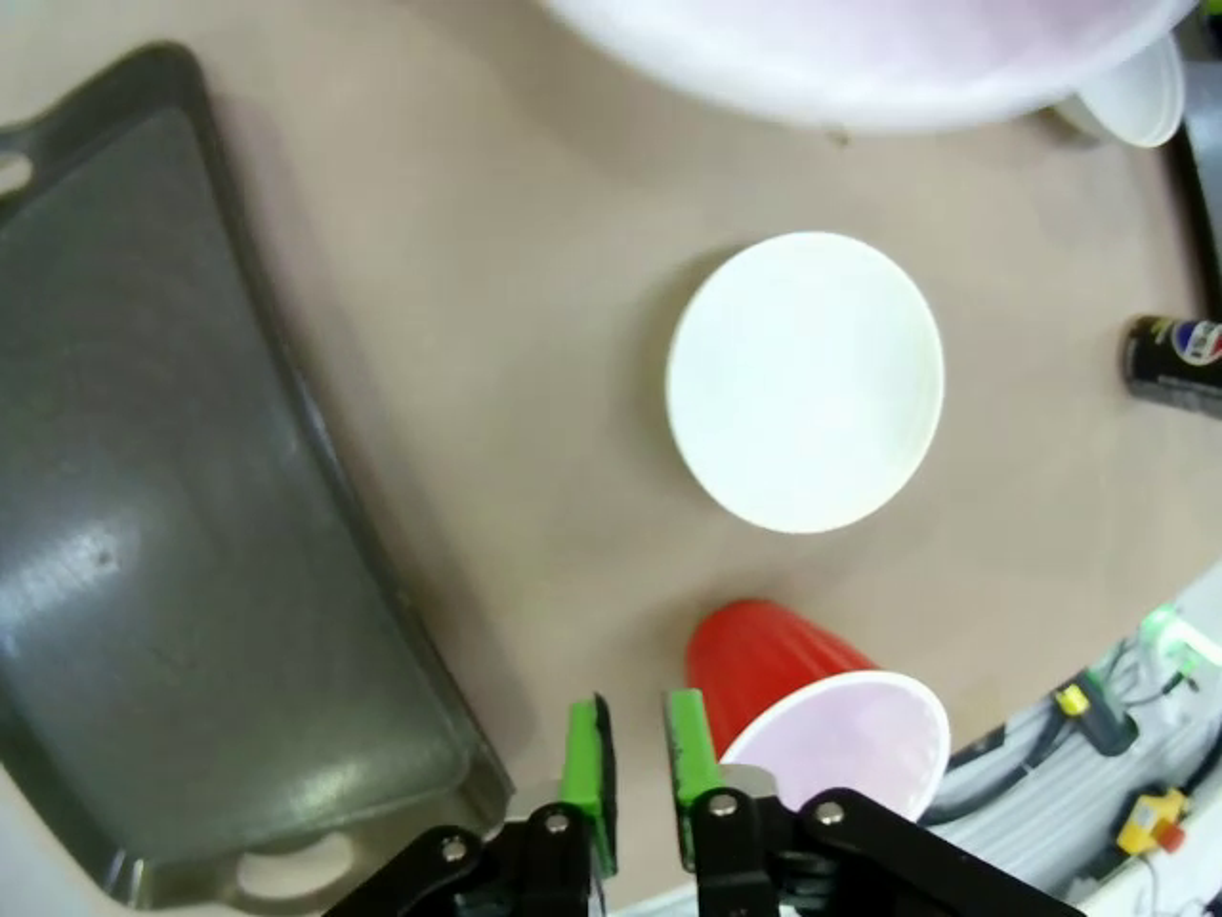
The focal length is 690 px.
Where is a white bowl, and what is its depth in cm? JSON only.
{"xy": [804, 373], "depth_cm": 28.9}
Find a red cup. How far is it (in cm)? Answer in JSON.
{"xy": [753, 654], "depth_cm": 26.6}
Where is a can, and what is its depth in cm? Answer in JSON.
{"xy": [1173, 358], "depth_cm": 29.9}
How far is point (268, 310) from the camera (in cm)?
24.1
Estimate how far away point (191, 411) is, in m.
0.250
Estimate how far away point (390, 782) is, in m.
0.316
